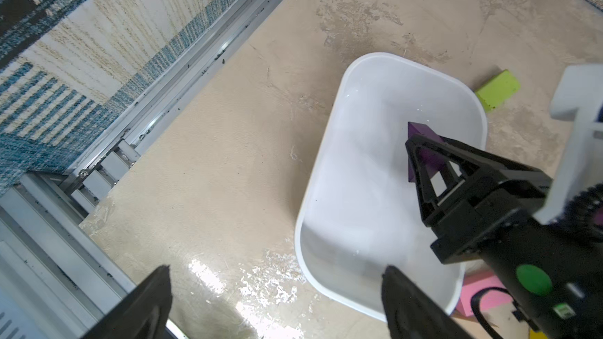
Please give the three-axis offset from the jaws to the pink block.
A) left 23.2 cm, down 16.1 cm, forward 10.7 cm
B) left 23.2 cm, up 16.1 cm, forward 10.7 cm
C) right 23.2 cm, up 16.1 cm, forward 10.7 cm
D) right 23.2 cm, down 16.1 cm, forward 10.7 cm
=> D) right 23.2 cm, down 16.1 cm, forward 10.7 cm
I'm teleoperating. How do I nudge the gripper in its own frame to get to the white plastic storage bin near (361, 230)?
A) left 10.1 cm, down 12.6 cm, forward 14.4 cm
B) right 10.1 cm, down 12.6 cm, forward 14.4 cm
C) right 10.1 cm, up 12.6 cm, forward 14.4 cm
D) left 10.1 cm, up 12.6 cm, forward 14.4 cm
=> B) right 10.1 cm, down 12.6 cm, forward 14.4 cm
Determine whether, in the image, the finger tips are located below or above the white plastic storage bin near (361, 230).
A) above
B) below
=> B) below
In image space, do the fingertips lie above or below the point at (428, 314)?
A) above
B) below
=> A) above
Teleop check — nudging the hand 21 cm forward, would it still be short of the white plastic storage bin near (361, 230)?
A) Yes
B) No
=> B) No
